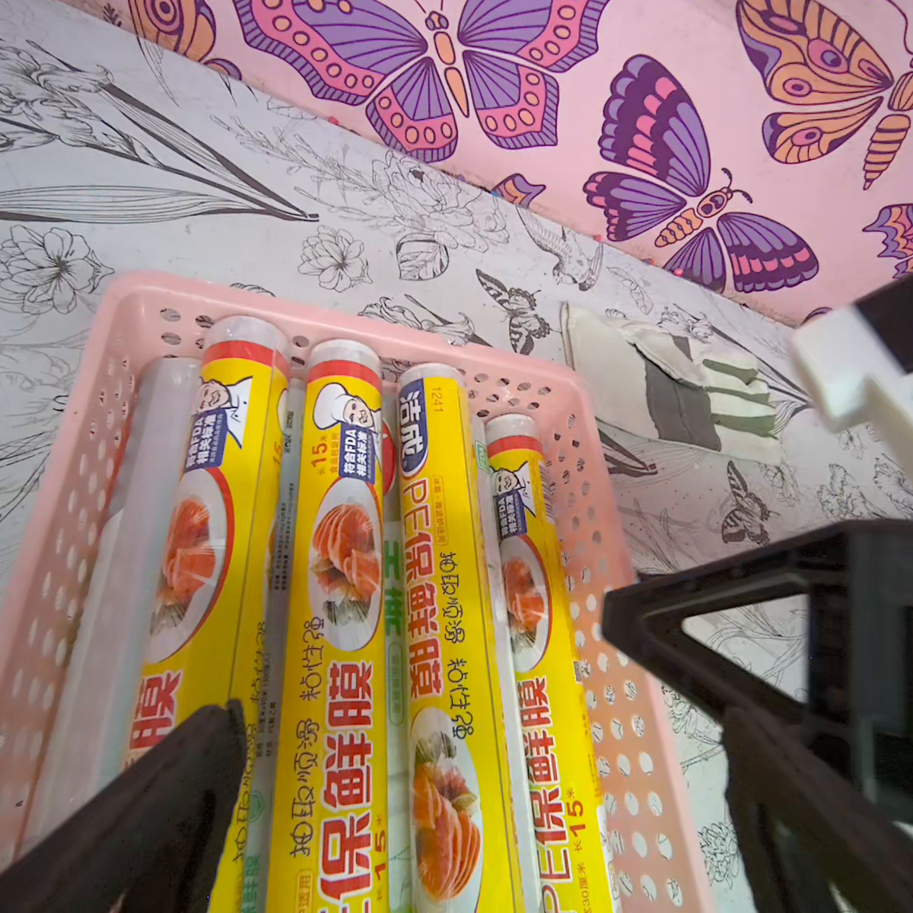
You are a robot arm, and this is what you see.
- the pink basket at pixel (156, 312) z distance from camera: 9.3 in
- shift to point the gripper at the pink basket: 6.0 in left and 1.3 in up
